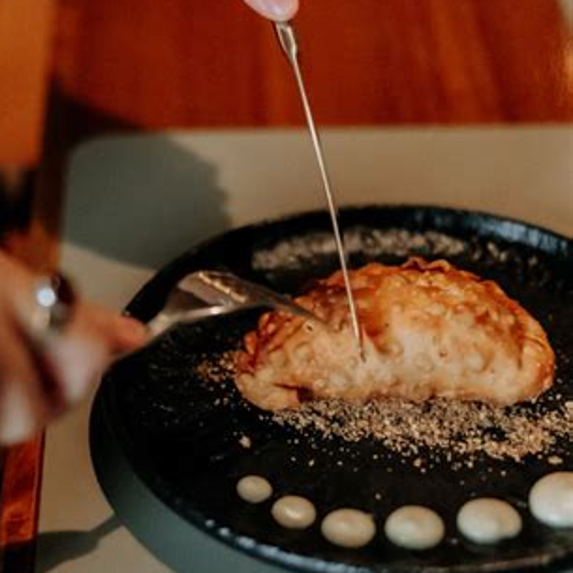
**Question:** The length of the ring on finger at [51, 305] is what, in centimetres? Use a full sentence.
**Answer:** Tip to tip, the ring on finger at [51, 305] measures about 2.0 cm.

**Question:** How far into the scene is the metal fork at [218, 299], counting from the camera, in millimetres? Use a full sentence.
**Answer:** In this image, the depth of the metal fork at [218, 299] is roughly 701 mm.

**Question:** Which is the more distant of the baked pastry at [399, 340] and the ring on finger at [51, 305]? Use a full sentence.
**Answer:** Of the baked pastry at [399, 340] and the ring on finger at [51, 305], the camera is farther from the baked pastry.

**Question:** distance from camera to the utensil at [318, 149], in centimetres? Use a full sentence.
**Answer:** In this image, the depth of the utensil at [318, 149] is roughly 72.9 cm.

